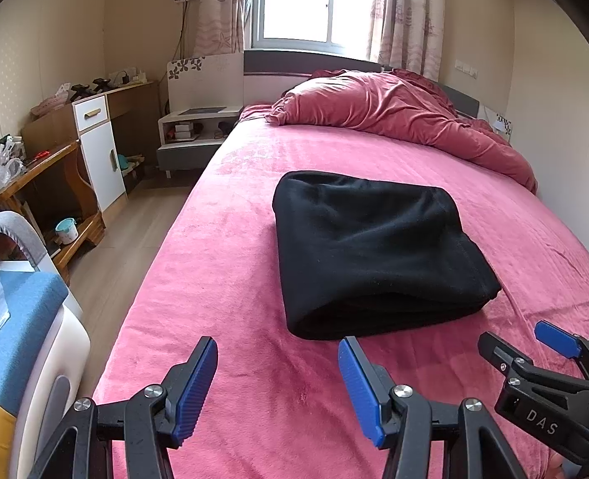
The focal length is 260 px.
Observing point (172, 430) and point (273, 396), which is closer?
point (172, 430)

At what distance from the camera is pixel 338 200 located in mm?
331

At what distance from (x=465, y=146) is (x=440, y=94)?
0.861m

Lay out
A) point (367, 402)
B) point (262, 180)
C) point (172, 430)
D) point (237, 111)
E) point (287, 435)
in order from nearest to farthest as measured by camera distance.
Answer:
point (172, 430) → point (367, 402) → point (287, 435) → point (262, 180) → point (237, 111)

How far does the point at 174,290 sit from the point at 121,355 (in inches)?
4.21

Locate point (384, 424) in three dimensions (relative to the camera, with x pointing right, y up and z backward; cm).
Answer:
(2.9, -5.5, -6.0)

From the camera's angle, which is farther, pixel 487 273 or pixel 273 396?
pixel 487 273

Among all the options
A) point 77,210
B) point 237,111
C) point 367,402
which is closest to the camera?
point 367,402

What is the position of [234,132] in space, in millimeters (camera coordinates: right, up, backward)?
(-225, 426, -925)

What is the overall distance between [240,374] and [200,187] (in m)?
0.416

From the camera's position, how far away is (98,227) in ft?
3.396

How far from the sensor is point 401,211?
0.325m

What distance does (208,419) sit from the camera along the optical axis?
17.2cm

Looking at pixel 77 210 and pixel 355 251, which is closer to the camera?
pixel 355 251

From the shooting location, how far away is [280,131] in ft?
3.001

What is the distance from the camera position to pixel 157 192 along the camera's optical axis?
4.866 ft

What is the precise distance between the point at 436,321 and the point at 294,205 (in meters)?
0.224

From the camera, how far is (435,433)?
5.6 centimetres

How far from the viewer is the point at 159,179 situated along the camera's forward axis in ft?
5.406

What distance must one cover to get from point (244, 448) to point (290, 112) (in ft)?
3.590

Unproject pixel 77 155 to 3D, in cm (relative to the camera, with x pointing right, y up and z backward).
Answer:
(-104.3, 46.1, -87.4)

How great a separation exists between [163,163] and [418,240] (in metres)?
1.638

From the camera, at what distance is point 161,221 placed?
122.7 centimetres
